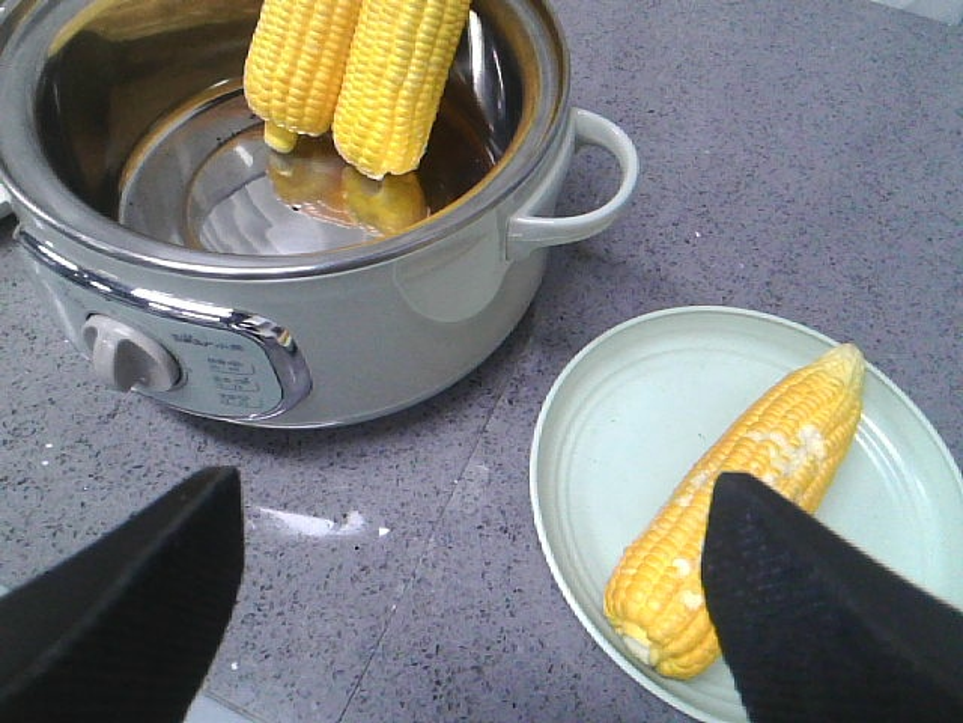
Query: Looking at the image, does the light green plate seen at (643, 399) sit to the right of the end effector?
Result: Yes.
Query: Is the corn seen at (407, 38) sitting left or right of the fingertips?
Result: Left.
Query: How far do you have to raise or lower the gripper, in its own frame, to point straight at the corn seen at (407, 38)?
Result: Up 7.6 centimetres.
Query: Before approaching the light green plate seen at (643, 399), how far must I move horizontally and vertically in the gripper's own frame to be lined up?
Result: Right 8.4 centimetres, down 9.4 centimetres.
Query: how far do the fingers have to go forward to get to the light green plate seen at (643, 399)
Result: About 23.7 centimetres.
